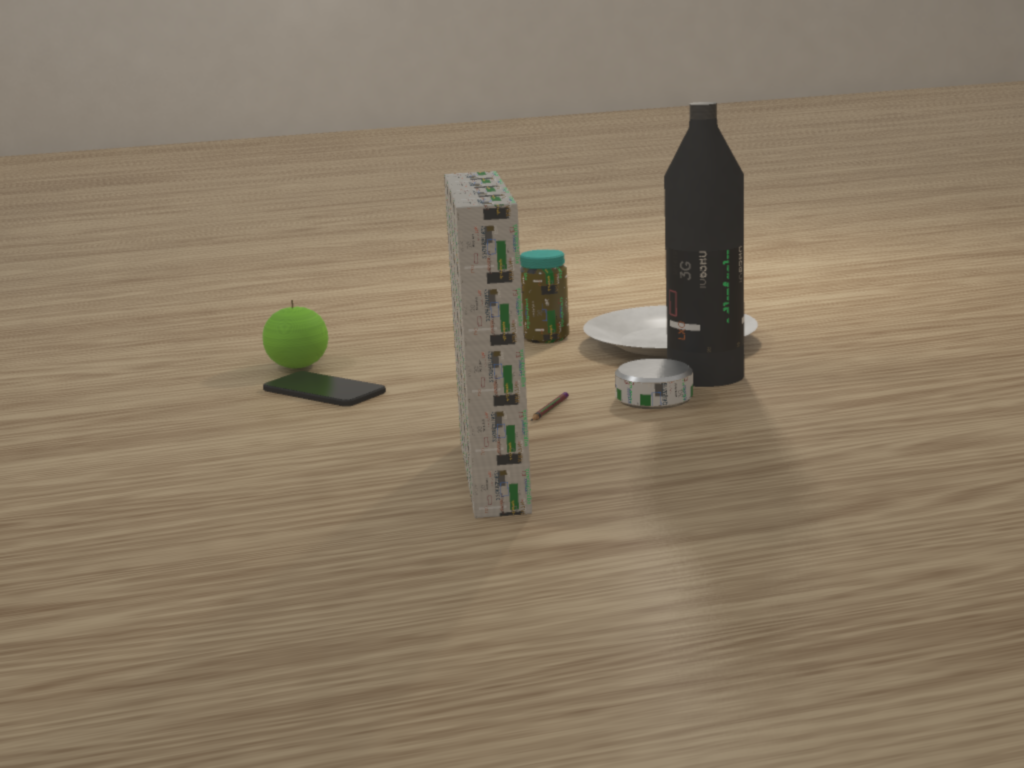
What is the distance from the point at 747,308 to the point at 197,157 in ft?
7.98

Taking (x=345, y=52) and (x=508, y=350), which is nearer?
(x=508, y=350)

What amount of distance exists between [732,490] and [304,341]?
0.65 metres

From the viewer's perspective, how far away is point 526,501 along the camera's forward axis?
4.036 feet

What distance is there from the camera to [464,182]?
1288 millimetres

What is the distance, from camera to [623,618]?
1028 millimetres

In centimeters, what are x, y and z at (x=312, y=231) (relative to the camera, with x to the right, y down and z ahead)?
(-38.3, -29.3, 269.2)

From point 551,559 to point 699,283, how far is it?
51.2cm

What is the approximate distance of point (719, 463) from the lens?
52.59 inches

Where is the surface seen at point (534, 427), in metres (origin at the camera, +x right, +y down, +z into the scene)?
(0.024, 0.046, 1.469)

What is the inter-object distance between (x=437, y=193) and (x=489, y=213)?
1954 mm

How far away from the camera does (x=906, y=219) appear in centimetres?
251.1

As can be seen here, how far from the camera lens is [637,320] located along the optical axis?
184.2cm

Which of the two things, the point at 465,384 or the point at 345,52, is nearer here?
the point at 465,384

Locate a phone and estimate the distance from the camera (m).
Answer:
(324,388), 1.618 m

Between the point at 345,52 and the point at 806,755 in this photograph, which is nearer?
the point at 806,755

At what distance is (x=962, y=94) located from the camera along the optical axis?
4635 mm

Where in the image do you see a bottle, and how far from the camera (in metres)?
(705, 253), 1.535 metres

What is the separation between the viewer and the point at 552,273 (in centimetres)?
176.7
